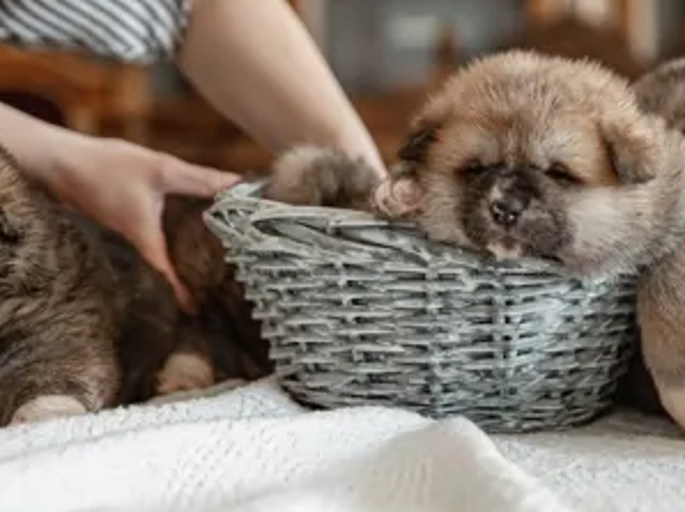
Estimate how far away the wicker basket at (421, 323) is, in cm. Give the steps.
Edges: (206, 221), (636, 334)
True size ≈ 32.2 cm
Size in the image = √((636 − 206)² + (334 − 221)²) = 445 px
Focal length ≈ 1660 px
Depth = focal length × true size / size in the image = 1660 × 32.2 / 445 = 120.1 cm
